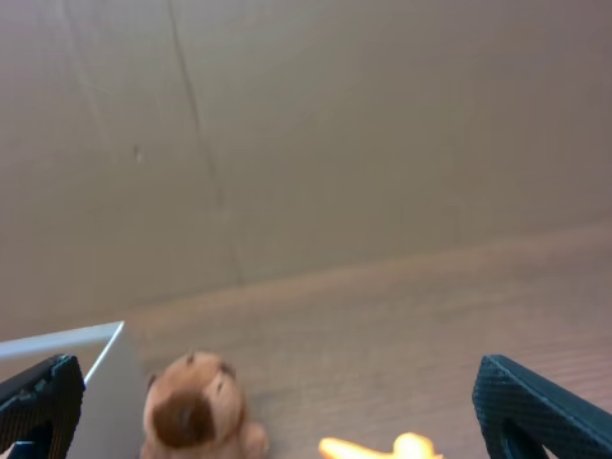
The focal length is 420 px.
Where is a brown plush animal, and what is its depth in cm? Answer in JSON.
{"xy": [198, 426], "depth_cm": 27.2}
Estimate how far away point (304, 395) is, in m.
0.396
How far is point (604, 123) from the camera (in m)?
0.560
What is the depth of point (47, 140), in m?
0.595
